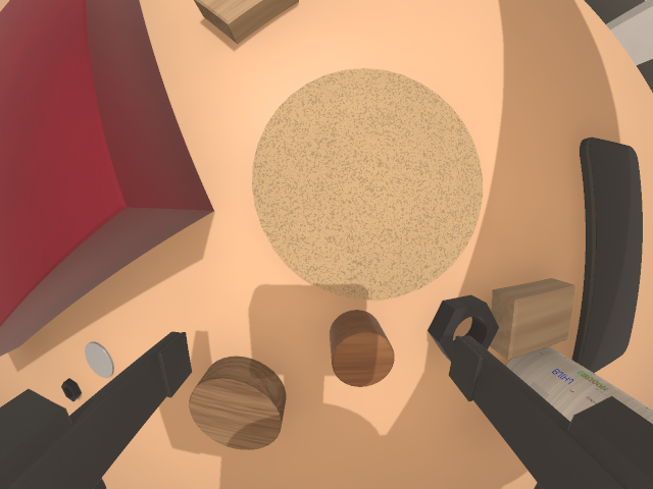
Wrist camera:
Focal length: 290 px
Question: What's the as-the-crow-flies distance from the coaster near 367,183 to the coin near 99,360? Give it in centimetres. Tell me briefly.
Answer: Close to 16.5 centimetres.

Question: camera to the block near 532,316 distance pls
Give it in centimetres. Tell me briefly.
Answer: Looks like 9.7 centimetres.

Question: Can you tell how far the nut near 455,315 is from the camera? Give it in centimetres. Tell me briefly.
Answer: Roughly 10.2 centimetres from the viewpoint.

Question: What's the 3D distance the nut near 455,315 to the phone near 609,252? Give it in centimetres. Tell me briefly.
Answer: Somewhere around 11.7 centimetres.

